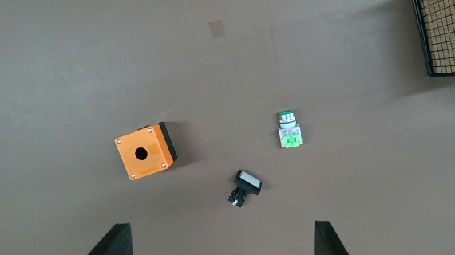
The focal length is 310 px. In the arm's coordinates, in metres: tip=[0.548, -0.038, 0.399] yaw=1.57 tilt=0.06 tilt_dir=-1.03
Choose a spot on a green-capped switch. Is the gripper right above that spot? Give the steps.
Green-capped switch: pixel (289, 131)
Spot straight below the gripper: (250, 120)
Error right in the image ~ 0.069 m
Error up in the image ~ -0.018 m
Image right, in the arm's axes = (cos(yaw), sin(yaw)) = (cos(1.57), sin(1.57)) = (0.001, 1.000)
Image up, in the arm's axes = (-sin(yaw), cos(yaw)) = (-1.000, 0.001)
Move = error right * image right + error up * image up = 0.069 * (0.001, 1.000) + (-0.018) * (-1.000, 0.001) = (0.018, 0.069) m
Goal = tip + move = (0.548, -0.038) + (0.018, 0.069) = (0.566, 0.031) m
Length of the move = sqrt(0.018**2 + 0.069**2) = 0.071 m
Lined up (within 0.02 m)? 0.071 >= 0.02, so no
